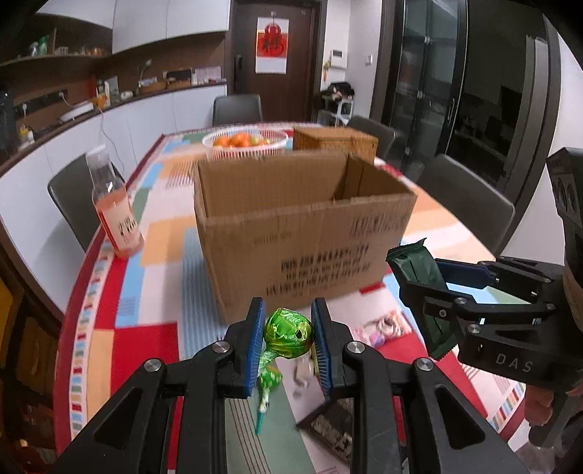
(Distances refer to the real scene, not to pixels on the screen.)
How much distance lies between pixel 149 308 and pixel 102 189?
195 mm

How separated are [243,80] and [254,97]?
0.700 meters

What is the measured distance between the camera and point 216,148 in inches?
21.43

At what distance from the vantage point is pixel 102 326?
22.1 cm

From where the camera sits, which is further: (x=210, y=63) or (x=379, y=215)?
(x=210, y=63)

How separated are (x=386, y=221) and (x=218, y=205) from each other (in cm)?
21.9

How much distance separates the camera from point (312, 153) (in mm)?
316

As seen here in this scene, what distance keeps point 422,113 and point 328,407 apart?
1905 mm

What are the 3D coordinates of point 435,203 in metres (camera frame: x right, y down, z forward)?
(0.410, -0.100, 0.554)

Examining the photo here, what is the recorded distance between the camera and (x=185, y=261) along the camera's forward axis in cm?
33.7

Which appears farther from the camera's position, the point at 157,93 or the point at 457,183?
the point at 157,93

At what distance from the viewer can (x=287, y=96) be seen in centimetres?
222.1

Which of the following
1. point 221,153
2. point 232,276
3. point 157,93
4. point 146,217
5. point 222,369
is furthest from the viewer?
point 157,93

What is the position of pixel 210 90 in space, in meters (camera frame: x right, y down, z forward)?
(-0.677, -1.241, 1.564)

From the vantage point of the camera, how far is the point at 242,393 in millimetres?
63

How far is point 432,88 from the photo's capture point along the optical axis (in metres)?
1.177

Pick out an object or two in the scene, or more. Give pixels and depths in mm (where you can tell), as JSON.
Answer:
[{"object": "dark green snack packet", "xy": [417, 267]}, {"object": "cardboard box", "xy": [302, 231], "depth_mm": 199}, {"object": "table", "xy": [160, 231], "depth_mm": 388}]

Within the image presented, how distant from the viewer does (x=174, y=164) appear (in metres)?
0.651
